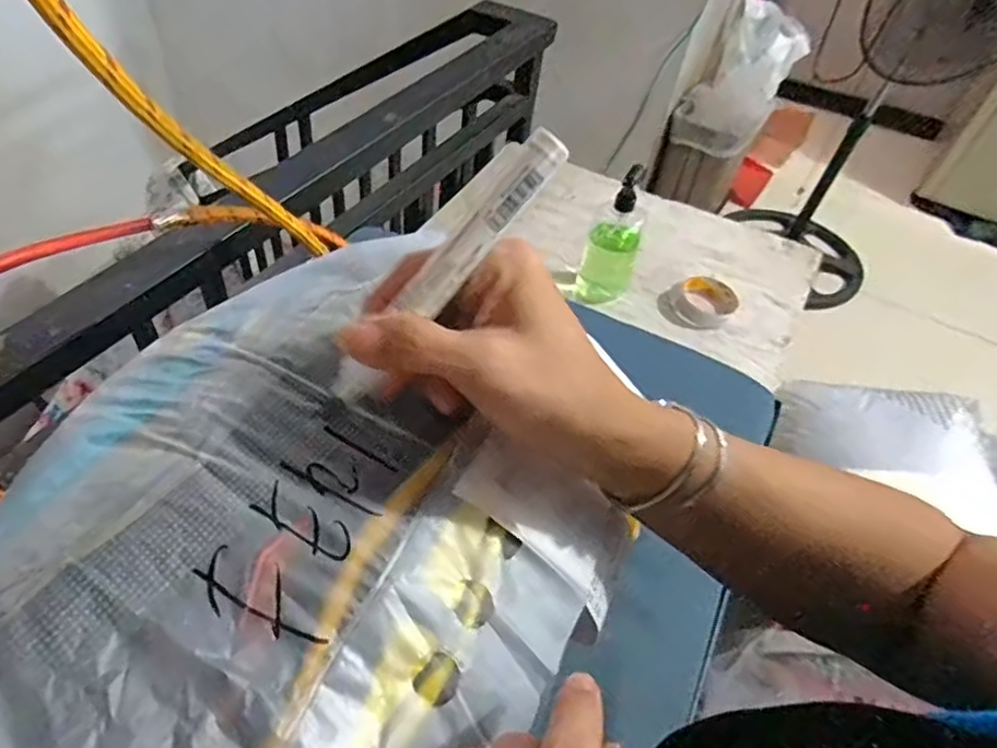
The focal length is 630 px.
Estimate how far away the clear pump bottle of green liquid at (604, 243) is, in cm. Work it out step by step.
Edge pixels: (644, 168), (558, 287)
Actual size parallel to the image plane ≈ 20.6 cm
Apparent size = √((644 − 558)² + (287 − 168)²) = 147 px
Depth = focal length × actual size / apparent size = 630 × 20.6 / 147 = 88.3 cm
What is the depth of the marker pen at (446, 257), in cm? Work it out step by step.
Edge pixels: (556, 137), (339, 399)
Actual size parallel to the image plane ≈ 12.8 cm
Apparent size = √((556 − 339)² + (399 − 137)²) = 340 px
Depth = focal length × actual size / apparent size = 630 × 12.8 / 340 = 23.7 cm
